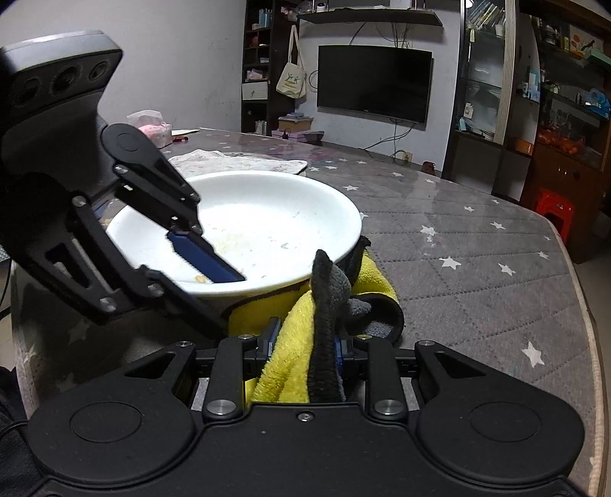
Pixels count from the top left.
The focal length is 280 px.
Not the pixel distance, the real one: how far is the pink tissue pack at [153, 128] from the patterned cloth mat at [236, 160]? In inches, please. 12.5 in.
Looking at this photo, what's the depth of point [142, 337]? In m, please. 0.163 m.
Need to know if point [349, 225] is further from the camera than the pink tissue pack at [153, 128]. Nope.
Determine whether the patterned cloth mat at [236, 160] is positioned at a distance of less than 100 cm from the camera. Yep.
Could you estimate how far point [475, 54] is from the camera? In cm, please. 130.4 cm.
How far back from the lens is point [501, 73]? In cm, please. 126.5 cm.
